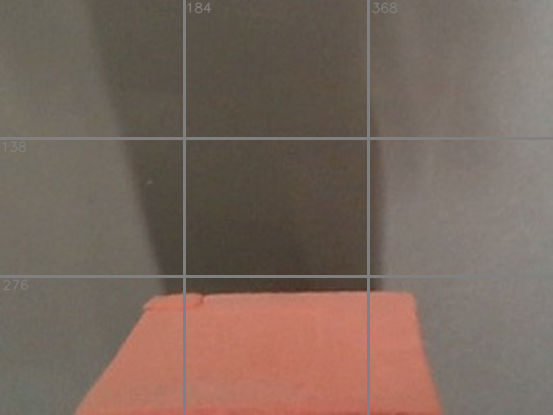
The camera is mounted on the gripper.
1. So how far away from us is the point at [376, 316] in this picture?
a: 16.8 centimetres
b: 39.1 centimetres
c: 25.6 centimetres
a
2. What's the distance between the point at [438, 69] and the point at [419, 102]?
1.0 centimetres
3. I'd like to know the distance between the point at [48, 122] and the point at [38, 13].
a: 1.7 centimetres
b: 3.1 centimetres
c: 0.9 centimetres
b
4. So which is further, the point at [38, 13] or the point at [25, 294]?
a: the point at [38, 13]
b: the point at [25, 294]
b
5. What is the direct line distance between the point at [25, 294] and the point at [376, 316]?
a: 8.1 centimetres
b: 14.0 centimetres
b
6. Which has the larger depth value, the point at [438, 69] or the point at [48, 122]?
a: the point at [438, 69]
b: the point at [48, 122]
b
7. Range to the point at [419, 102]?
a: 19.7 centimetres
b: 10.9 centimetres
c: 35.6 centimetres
a
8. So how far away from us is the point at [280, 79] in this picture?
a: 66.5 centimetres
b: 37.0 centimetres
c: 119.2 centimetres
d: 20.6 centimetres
d
